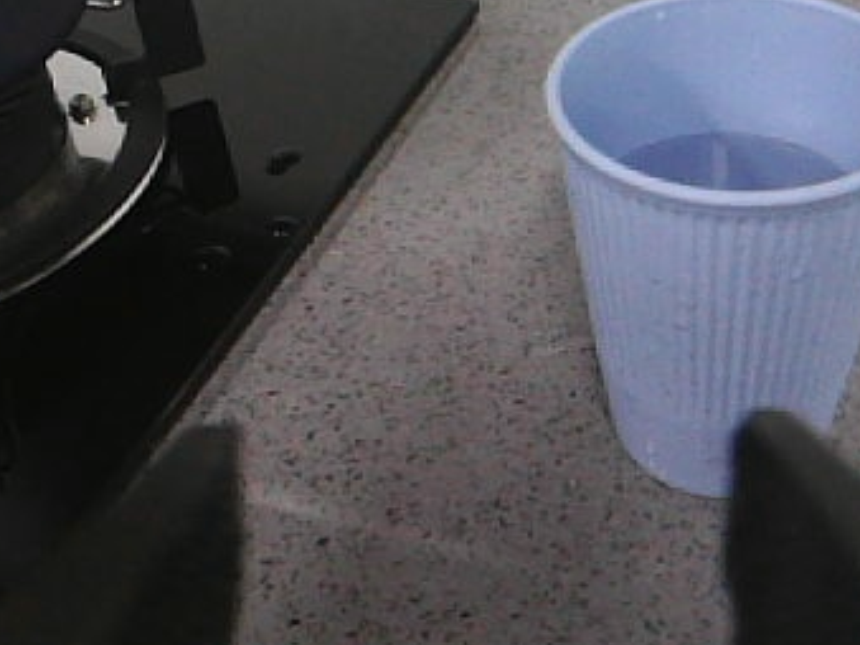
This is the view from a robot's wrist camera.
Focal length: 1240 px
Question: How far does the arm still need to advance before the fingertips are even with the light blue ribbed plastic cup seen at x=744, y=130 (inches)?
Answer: 7.8

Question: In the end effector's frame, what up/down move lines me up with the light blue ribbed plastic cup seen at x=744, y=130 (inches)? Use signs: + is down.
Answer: 1.2

